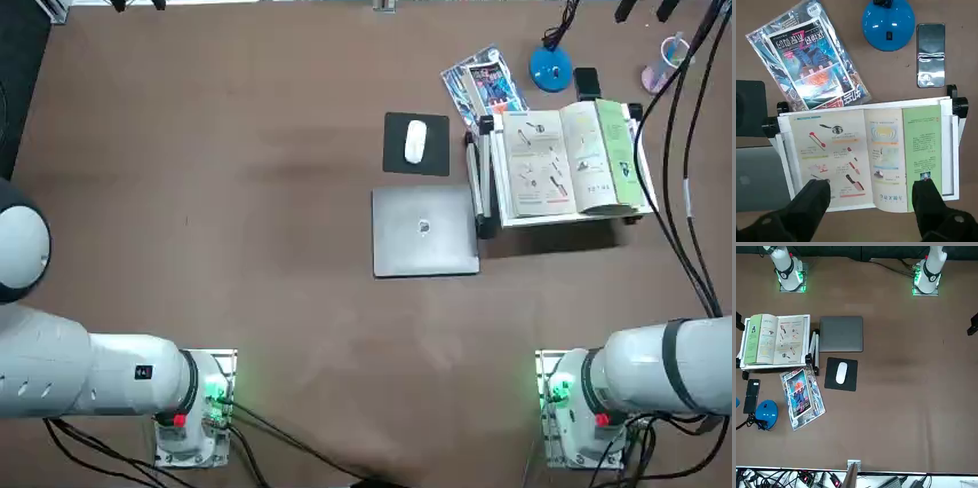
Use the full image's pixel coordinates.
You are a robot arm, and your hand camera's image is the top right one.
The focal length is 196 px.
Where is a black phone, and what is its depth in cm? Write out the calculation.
Location: (930, 53)
Opposite edges: (930, 23), (930, 87)
Apparent span = 87 - 23 = 64 px
Actual span: about 16.6 cm
Depth = focal length * actual span / apparent span = 196 * 16.6 / 64 = 50.8 cm
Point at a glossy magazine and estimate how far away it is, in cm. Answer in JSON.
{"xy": [807, 53], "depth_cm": 50.4}
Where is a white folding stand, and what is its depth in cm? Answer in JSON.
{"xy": [950, 151], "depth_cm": 46.6}
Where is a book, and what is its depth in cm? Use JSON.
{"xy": [872, 151], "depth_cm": 44.0}
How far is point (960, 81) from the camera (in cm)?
55.0
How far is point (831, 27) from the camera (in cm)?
50.7
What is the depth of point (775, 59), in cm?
52.4
